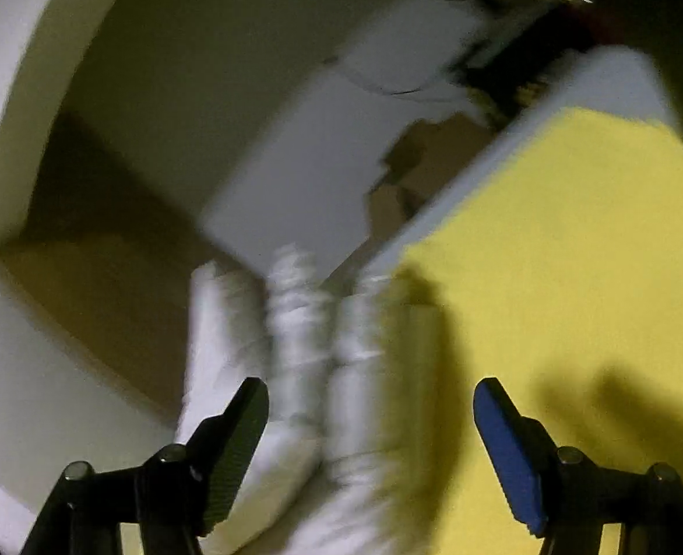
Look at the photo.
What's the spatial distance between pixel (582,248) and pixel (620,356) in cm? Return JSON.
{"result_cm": 9.9}
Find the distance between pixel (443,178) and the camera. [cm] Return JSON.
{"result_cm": 117.5}
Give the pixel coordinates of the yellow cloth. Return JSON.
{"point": [635, 285]}
